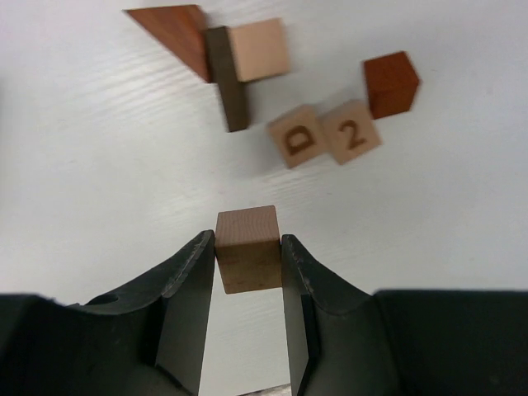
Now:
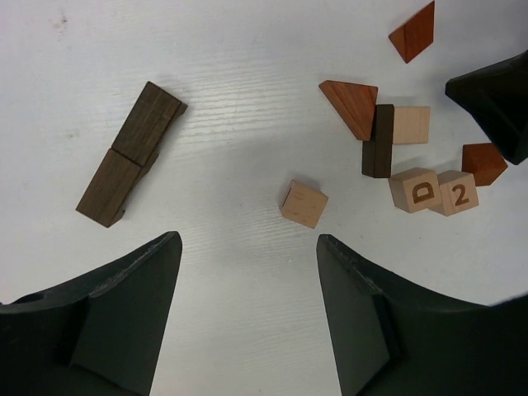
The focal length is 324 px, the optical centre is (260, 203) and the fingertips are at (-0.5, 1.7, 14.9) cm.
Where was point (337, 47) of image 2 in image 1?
out of view
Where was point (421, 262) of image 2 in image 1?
[337, 222]
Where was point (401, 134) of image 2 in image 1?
[248, 64]
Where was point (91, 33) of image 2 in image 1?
out of view
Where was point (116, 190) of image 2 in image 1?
out of view
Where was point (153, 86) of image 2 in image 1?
out of view
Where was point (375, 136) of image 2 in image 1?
[215, 74]
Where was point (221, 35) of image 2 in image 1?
out of view
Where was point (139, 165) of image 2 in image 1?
out of view
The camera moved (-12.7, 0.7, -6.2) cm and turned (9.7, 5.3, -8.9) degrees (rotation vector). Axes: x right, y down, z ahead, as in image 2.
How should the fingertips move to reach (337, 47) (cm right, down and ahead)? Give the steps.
In image 1: out of view, so can't triangulate
Estimated depth ≈ 26.9 cm
Right of the camera = (x - centre x) × depth / focal length = (337 - 260) × 26.9 / 324 = 6.4 cm
Down from the camera = (y - centre y) × depth / focal length = (47 - 203) × 26.9 / 324 = -13.0 cm
From the fingertips = (right, down, depth) - fingertips = (6.4, -13.0, 26.9) - (-0.5, 1.7, 14.9) = (6.9, -14.7, 12.0) cm
Between the fingers? no
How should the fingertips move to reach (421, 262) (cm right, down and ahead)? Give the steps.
In image 1: (337, 222)
Lens distortion: small
With the camera's turn undone = (337, 222) rotated by (-9.7, -5.3, 8.9) degrees = (299, 287)
Disparity in x = 299 - 421 = -122 px
Pixels from centre = 299 - 260 = 39 px
Depth = (focal length × move right - pixels from centre × move ahead) / disparity = (324 × (-12.7) - 39 × (-6.2)) / (-122) = (-4114.8 - (-241.8)) / (-122) = -3873 / (-122) = 31.7 cm
Right of the camera ≈ 16.0 cm
Down from the camera ≈ 5.9 cm
From the fingertips = (right, down, depth) - fingertips = (16.0, 5.9, 31.7) - (-0.5, 1.7, 14.9) = (16.5, 4.2, 16.8) cm
Between the fingers? no
